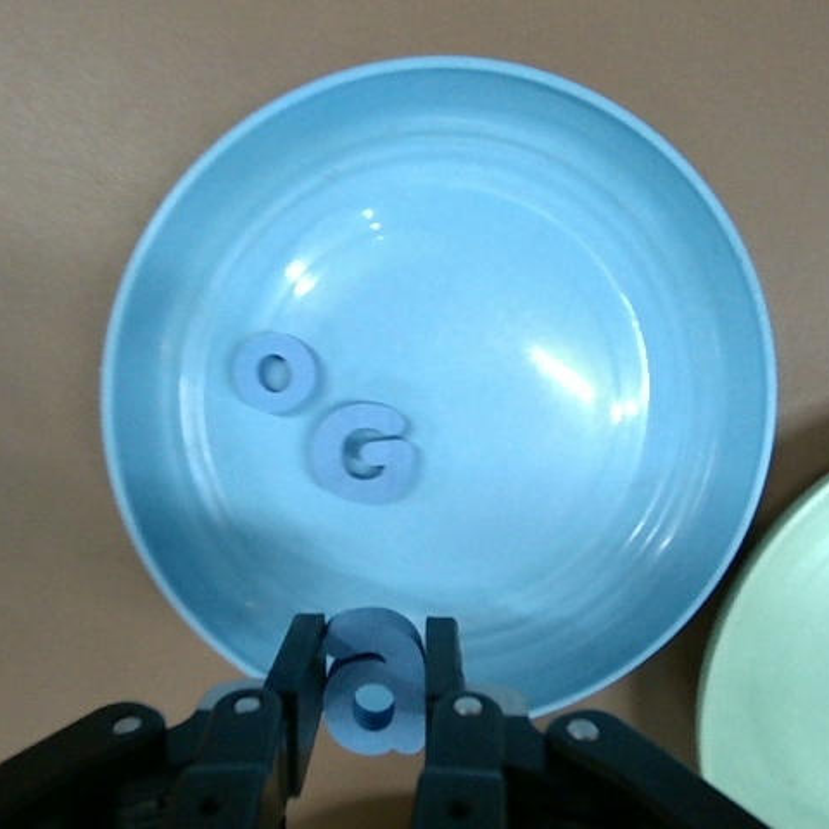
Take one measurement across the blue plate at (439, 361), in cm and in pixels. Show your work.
Physical size ≈ 18.8 cm
Opposite edges: (110, 329), (772, 423)
Size in pixels = √((772 − 110)² + (423 − 329)²) = 669 px
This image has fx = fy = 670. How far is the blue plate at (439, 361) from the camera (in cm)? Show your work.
Distance = focal length × physical size / size in pixels = 670 × 18.8 / 669 = 18.8 cm
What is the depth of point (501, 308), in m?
0.206
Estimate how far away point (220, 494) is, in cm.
20.6
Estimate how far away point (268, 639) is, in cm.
20.4
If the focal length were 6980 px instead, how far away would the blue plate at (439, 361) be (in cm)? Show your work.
Distance = focal length × physical size / size in pixels = 6980 × 18.8 / 669 = 196.1 cm
